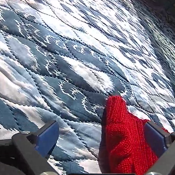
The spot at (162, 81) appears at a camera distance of 38cm.
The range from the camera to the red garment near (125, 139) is 16cm.
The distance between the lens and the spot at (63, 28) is 27cm.
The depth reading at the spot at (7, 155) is 8cm.
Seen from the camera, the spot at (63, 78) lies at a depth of 20cm.
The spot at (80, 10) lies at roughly 36cm from the camera.
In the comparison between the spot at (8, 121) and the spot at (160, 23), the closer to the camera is the spot at (8, 121).
